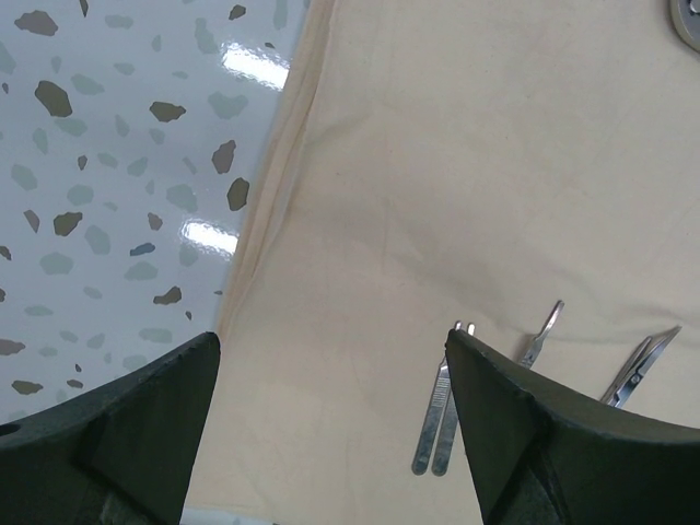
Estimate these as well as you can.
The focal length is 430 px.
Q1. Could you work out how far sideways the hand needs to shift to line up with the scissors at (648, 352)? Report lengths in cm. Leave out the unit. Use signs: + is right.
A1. +21.6

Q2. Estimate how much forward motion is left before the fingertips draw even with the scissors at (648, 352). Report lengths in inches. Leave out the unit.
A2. 2.8

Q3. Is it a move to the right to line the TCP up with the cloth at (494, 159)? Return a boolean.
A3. true

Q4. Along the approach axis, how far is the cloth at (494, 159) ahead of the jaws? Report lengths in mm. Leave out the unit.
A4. 139

